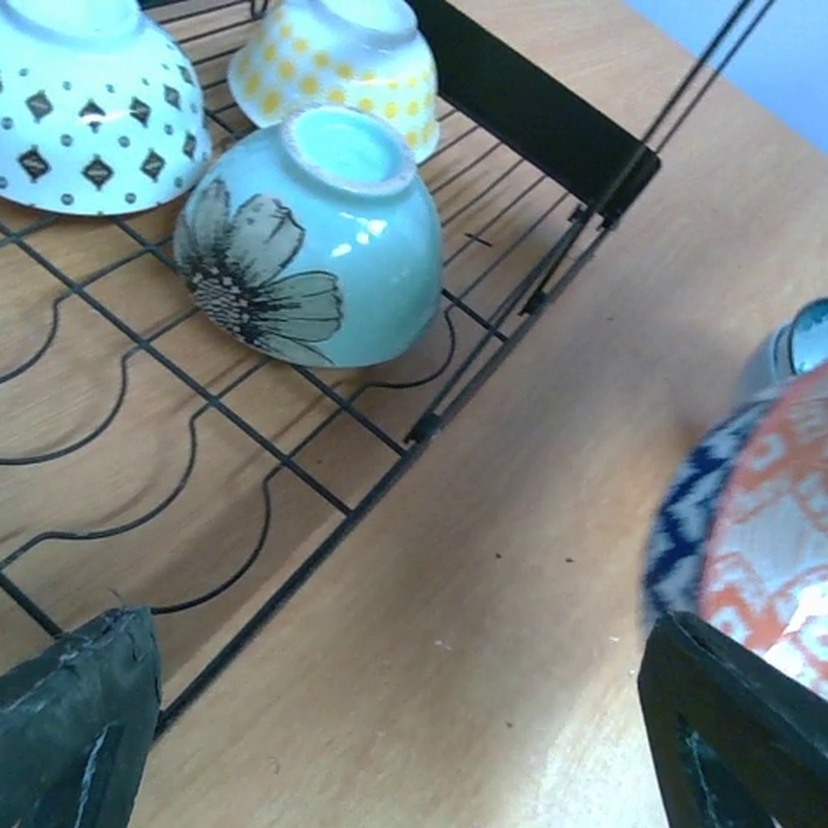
Would moving the gripper right in the camera's view bring it closer to the flower located at column 232, row 258? no
Which way, right or left, should a helper shove the flower located at column 232, row 258, as seen by the camera, so the gap between it and the gripper shrinks? right
